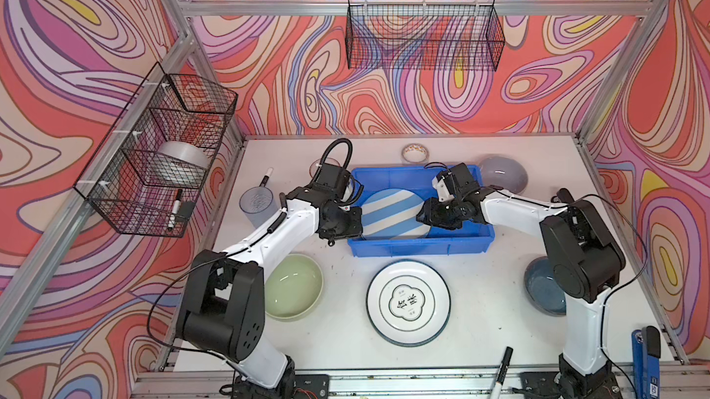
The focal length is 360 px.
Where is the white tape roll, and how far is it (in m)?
(174, 161), 0.708 m
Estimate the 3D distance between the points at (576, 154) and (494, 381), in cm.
78.3
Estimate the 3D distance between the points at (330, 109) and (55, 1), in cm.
70.3
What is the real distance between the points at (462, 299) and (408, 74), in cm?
66.9
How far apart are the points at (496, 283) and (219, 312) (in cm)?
66.8
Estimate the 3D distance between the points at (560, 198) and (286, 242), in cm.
79.7
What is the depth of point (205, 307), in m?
0.47
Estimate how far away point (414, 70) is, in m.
1.11
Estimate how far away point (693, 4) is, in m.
0.83
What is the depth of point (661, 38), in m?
0.94
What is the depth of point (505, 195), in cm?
71.1
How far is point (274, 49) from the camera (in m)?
1.04
